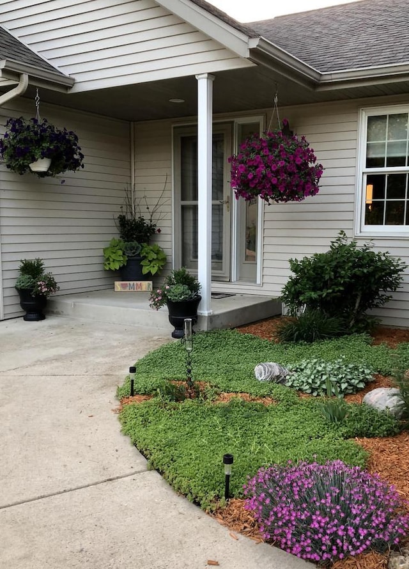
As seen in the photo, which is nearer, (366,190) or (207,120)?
(207,120)

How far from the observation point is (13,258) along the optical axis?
263 inches

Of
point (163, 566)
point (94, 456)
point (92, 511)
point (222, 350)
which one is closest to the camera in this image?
point (163, 566)

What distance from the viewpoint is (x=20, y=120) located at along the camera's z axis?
625cm

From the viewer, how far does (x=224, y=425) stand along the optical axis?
3219 mm

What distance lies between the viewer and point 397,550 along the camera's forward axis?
80.4 inches

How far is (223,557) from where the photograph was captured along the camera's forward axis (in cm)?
209

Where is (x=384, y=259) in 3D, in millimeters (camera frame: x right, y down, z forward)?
(2128, -299, 6289)

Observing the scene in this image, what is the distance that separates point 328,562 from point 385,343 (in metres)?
3.43

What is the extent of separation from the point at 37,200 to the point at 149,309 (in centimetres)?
218

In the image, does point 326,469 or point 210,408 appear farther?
point 210,408

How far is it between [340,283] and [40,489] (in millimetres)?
3883

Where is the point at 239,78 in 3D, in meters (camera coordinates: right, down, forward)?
(0.37, -2.19, 5.66)

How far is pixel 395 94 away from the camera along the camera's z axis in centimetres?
618

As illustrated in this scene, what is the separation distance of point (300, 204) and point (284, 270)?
0.89 meters

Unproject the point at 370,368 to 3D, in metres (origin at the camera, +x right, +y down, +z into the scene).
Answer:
(1.33, 0.67, 4.24)

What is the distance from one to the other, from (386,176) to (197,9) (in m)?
2.94

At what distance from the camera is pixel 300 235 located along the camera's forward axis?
22.9ft

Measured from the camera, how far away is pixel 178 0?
205 inches

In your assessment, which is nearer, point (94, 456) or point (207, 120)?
point (94, 456)

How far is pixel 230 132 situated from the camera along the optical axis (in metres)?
7.52

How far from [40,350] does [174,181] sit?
3.75m

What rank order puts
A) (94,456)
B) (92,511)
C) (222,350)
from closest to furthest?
(92,511) → (94,456) → (222,350)
